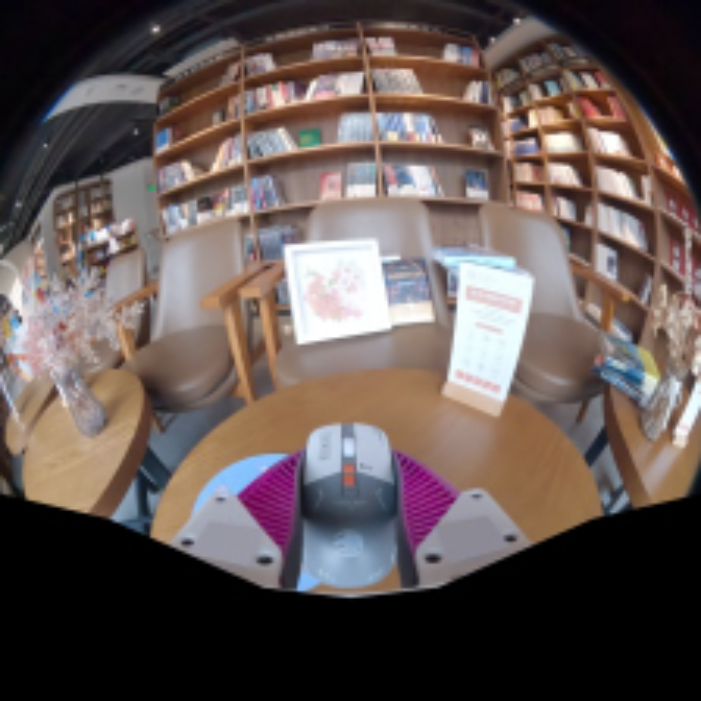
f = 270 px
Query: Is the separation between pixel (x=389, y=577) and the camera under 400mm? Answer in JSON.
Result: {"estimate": true}
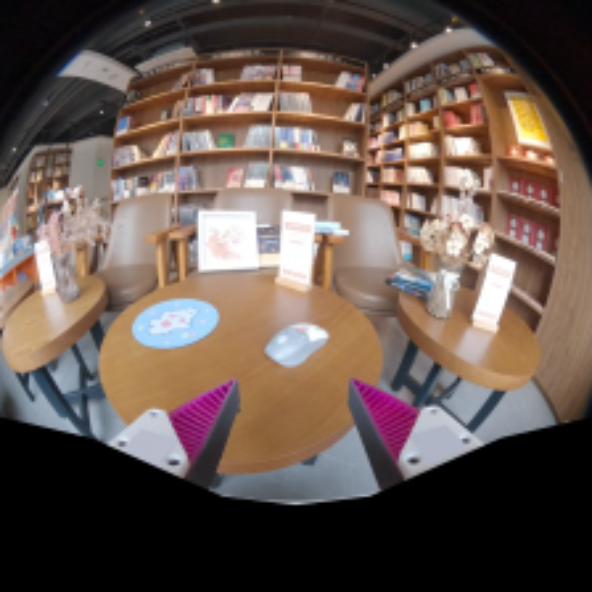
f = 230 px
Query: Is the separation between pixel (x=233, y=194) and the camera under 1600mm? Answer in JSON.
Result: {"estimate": true}
